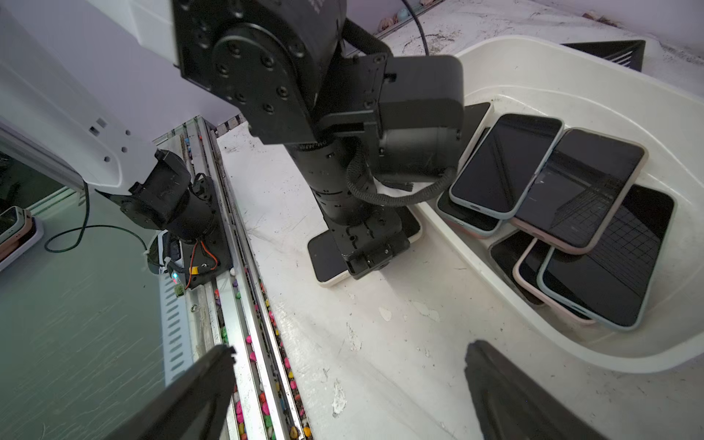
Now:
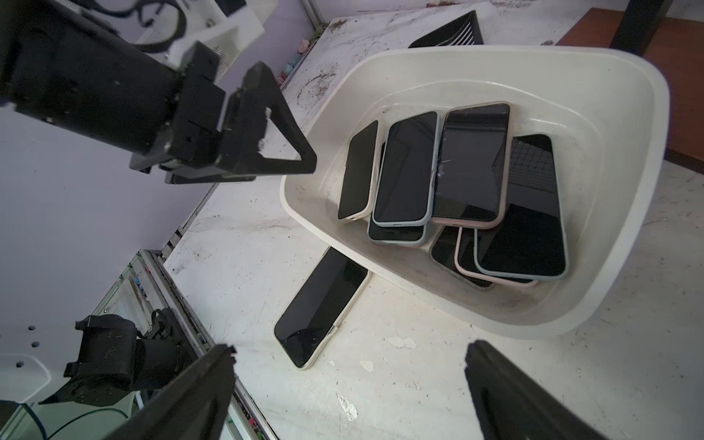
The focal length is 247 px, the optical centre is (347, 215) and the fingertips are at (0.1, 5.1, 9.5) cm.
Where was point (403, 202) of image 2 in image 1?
[488, 190]
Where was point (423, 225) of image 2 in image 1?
[500, 219]
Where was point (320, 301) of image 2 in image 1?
[361, 239]
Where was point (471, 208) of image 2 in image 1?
[559, 227]
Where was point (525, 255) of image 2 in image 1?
[596, 293]
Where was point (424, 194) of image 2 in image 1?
[516, 193]
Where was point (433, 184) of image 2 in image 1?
[529, 187]
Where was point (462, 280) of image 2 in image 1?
[513, 287]
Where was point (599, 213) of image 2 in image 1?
[688, 295]
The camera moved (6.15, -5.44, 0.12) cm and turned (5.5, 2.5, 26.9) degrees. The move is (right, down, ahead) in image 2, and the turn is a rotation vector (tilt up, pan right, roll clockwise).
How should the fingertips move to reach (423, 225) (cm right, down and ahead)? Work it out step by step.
Match in image 1: (500, 219)
Lens distortion: small
With the camera's turn undone = (500, 219) rotated by (-5.5, -2.5, -26.9) degrees = (476, 176)
Disparity in x = 476 - 423 = 53 px
Pixels from centre = 476 - 347 = 129 px
Depth = (focal length * move right - pixels from centre * move ahead) / disparity = (247 * 6.15 - 129 * 0.12) / 53 = (1519.05 - 15.48) / 53 = 1503.57 / 53 = 28.4 cm
Right of the camera = (x - centre x) * depth / focal length = (423 - 347) * 28.4 / 247 = 8.7 cm
Down from the camera = (y - centre y) * depth / focal length = (225 - 215) * 28.4 / 247 = 1.1 cm
From the fingertips = (right, down, depth) - fingertips = (8.7, 1.1, 28.4) - (0.1, 5.1, 9.5) = (8.6, -4.0, 18.9) cm
Between the fingers? no
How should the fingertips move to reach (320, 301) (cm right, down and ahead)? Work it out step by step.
Match in image 1: (361, 239)
Lens distortion: small
With the camera's turn undone = (361, 239) rotated by (-5.5, -2.5, -26.9) degrees = (366, 256)
Disparity in x = 366 - 320 = 46 px
Pixels from centre = 366 - 347 = 19 px
Depth = (focal length * move right - pixels from centre * move ahead) / disparity = (247 * 6.15 - 19 * 0.12) / 46 = (1519.05 - 2.28) / 46 = 1516.77 / 46 = 33.0 cm
Right of the camera: about -3.6 cm
Down from the camera: about 10.7 cm
From the fingertips = (right, down, depth) - fingertips = (-3.6, 10.7, 33.0) - (0.1, 5.1, 9.5) = (-3.7, 5.6, 23.5) cm
Between the fingers? no
